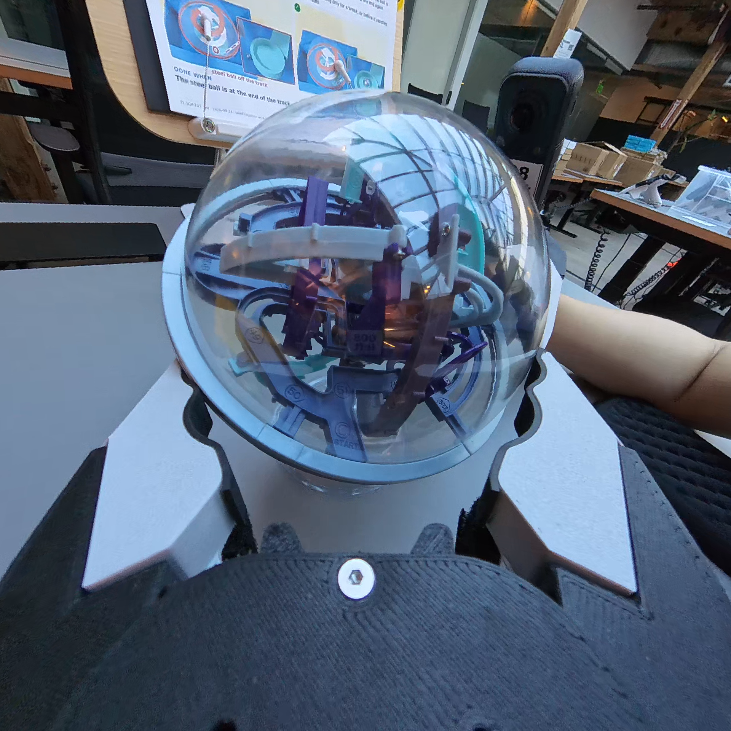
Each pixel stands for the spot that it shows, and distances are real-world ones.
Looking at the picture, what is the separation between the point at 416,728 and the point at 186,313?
109mm

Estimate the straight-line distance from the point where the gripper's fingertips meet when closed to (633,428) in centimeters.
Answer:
30.8

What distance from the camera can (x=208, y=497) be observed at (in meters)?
0.067

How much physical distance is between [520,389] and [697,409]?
0.170 meters

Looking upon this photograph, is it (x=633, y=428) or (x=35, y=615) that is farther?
(x=633, y=428)

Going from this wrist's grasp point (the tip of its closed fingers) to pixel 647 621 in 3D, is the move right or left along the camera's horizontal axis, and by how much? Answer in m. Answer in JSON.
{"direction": "right", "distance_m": 0.045}

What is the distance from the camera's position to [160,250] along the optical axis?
1.260 ft

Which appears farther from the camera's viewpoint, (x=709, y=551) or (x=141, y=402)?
(x=709, y=551)

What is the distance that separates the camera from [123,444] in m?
0.080

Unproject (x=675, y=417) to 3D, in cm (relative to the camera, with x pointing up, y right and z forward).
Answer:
(-5.5, 33.2, 32.9)

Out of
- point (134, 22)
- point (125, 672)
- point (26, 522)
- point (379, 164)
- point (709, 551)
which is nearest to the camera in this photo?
point (125, 672)

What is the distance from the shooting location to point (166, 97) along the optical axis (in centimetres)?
29.7

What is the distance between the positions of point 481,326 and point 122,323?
1.042ft

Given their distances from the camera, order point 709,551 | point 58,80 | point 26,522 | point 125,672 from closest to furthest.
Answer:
point 125,672 → point 26,522 → point 709,551 → point 58,80

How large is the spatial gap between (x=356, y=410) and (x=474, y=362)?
0.043 meters

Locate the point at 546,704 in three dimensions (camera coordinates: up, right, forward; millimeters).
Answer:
(-42, 23, 38)

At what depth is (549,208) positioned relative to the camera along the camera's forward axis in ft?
12.446

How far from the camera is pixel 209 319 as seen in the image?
0.099m

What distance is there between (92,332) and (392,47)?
493 mm

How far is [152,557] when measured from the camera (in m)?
0.057

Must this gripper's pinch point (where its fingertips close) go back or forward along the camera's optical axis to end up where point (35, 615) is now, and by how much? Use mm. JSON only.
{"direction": "back", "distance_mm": 103}

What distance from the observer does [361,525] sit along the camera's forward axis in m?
0.198

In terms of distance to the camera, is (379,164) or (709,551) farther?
(709,551)

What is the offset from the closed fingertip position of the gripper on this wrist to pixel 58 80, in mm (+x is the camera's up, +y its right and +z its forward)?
(924, -1010, 858)

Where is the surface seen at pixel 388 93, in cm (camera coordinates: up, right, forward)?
(9.6, 0.8, 10.8)

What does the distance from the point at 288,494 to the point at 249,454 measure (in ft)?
0.133

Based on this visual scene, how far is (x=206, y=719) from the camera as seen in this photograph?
38mm
